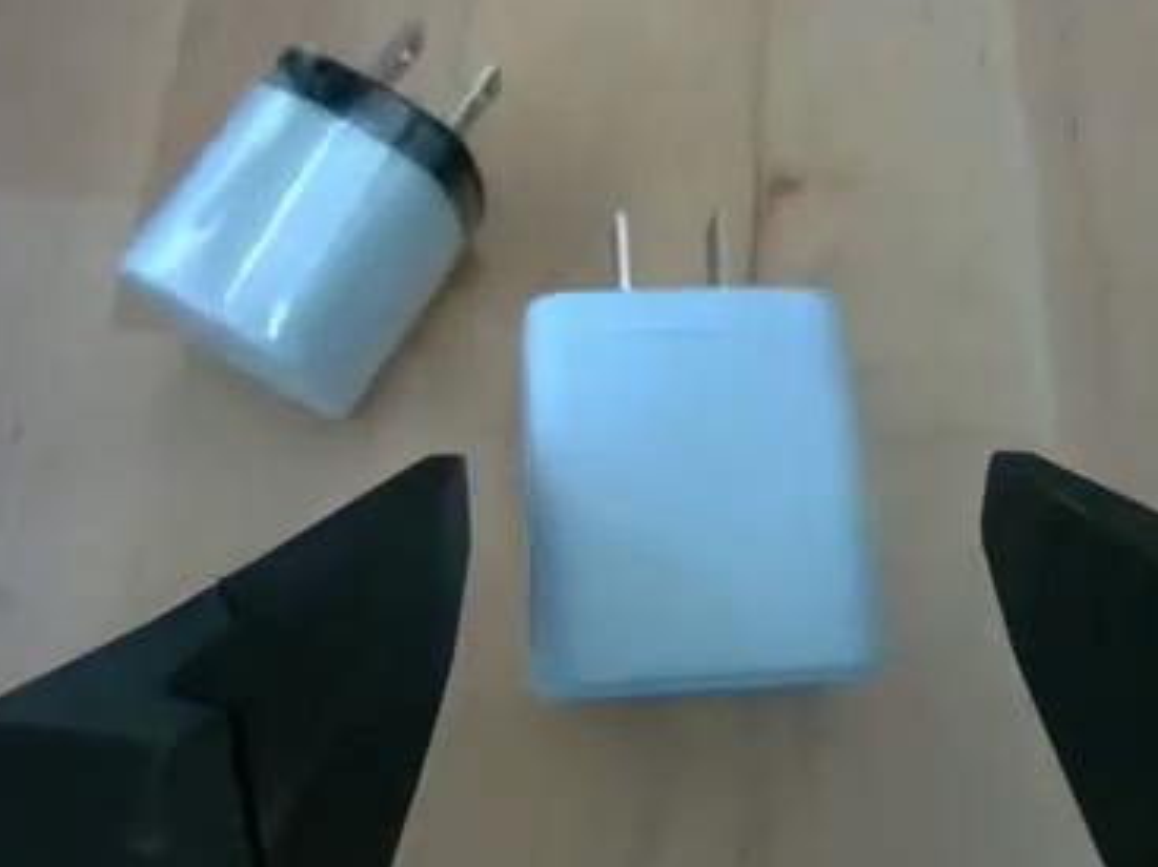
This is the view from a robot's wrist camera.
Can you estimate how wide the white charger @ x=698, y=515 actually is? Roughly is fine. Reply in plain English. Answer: I'd estimate 0.04 m.
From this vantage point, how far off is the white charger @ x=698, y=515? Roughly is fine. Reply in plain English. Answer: About 0.11 m.
